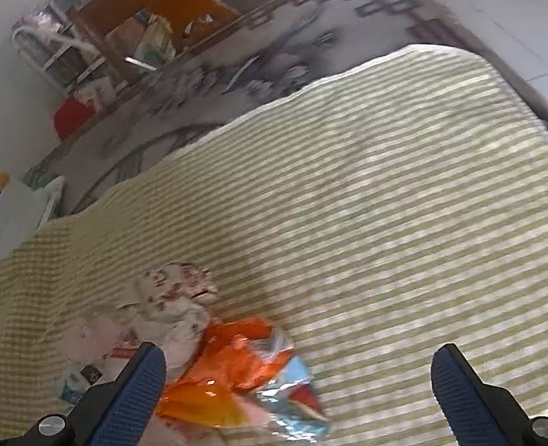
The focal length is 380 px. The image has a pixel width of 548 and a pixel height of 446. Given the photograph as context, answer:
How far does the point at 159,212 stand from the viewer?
407mm

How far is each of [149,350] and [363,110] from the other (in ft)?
0.980

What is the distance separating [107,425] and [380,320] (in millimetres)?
194

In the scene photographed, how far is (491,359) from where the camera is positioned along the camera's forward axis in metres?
0.186

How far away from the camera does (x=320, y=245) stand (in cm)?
28.6

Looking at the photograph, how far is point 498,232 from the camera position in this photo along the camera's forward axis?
222mm

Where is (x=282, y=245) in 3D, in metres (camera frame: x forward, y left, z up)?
(0.303, -0.007, -0.018)

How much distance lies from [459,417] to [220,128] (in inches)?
15.78

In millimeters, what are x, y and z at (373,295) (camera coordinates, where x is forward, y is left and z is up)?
(245, -66, -48)

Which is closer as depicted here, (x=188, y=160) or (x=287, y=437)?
(x=287, y=437)

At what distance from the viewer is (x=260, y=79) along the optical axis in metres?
0.461

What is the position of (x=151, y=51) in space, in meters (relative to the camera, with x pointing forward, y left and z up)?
(1.166, 0.421, 0.588)

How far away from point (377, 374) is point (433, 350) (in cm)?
3.8

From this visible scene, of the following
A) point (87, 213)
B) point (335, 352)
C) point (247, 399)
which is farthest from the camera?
point (87, 213)

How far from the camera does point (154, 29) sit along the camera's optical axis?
1.257 metres

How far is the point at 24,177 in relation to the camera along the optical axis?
80.8cm

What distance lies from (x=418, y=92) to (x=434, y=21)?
0.453 feet

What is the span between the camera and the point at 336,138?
0.336 meters

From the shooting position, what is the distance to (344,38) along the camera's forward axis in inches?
16.79

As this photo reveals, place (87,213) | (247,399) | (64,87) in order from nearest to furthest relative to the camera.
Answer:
(247,399) < (87,213) < (64,87)

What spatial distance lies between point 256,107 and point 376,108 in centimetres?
15.2

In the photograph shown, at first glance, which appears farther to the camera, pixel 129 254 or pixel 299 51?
pixel 299 51

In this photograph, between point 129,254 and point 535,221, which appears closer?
point 535,221
